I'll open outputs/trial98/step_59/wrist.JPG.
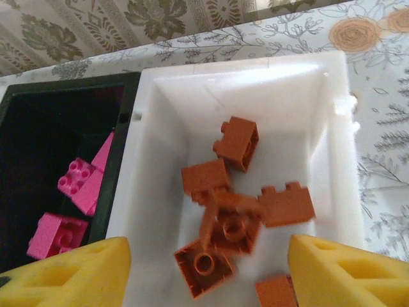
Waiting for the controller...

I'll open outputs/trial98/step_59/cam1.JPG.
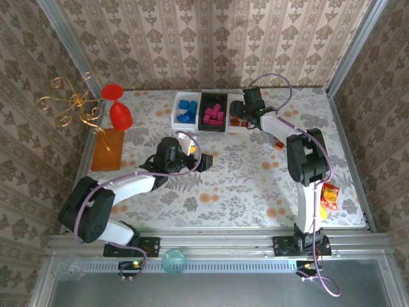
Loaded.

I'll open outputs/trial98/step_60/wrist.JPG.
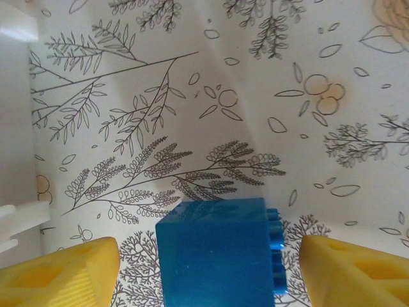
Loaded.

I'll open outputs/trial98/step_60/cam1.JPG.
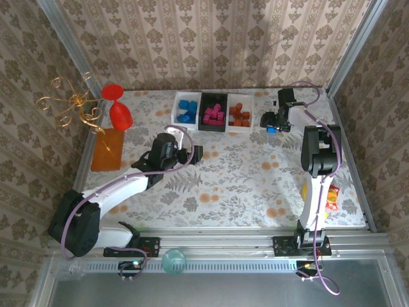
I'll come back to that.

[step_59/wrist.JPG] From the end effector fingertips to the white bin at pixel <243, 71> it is 0.098 m.
